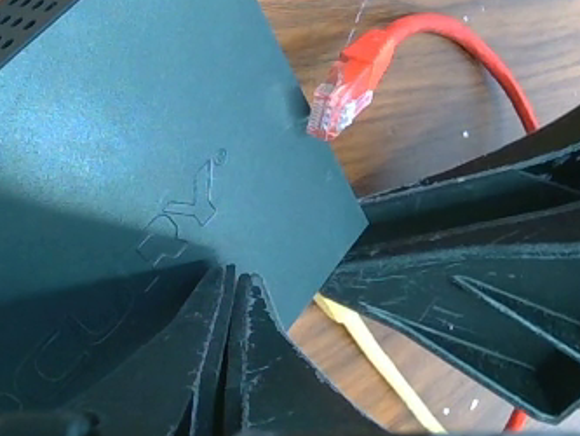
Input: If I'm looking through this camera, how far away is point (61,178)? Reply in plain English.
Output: I'd say 11.7 centimeters.
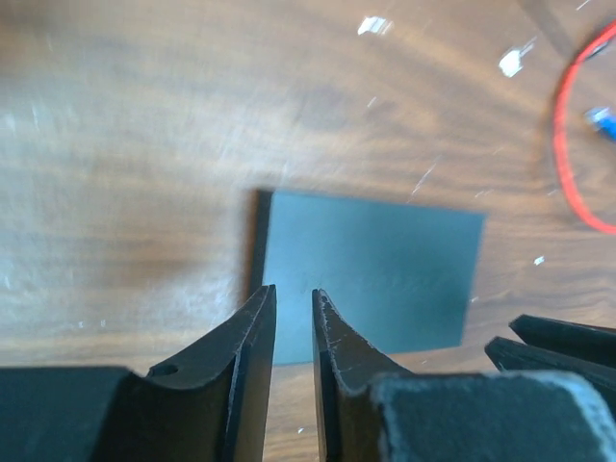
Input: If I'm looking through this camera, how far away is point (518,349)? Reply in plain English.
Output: I'd say 21.4 centimeters.
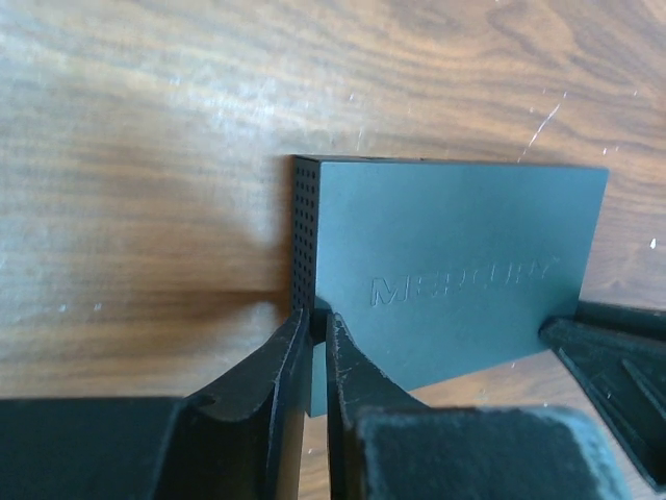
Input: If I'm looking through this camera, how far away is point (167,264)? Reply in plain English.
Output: I'd say 14.3 centimeters.
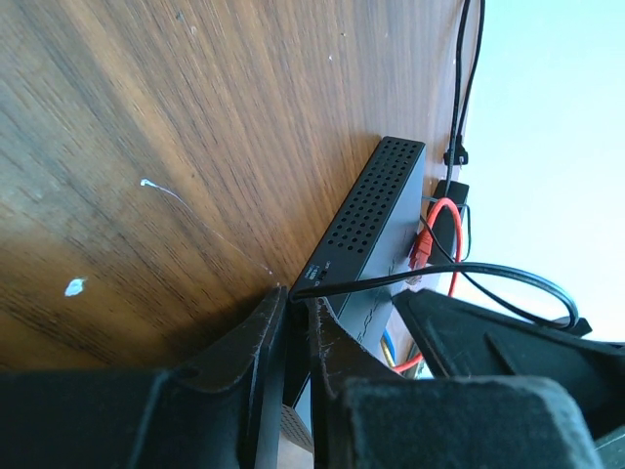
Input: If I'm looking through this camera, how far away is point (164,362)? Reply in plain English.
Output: I'd say 10.4 centimeters.
